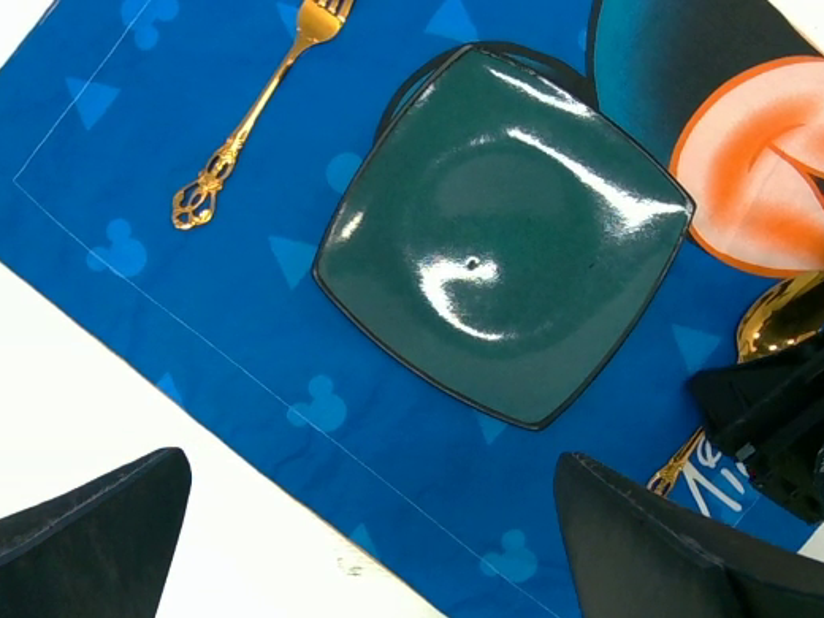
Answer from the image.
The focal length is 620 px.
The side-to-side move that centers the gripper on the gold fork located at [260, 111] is 7.7 cm to the left.
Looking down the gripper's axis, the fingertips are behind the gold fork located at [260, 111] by 28.5 cm.
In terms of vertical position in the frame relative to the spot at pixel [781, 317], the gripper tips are further down.
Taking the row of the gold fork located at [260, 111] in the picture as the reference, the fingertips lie below it.
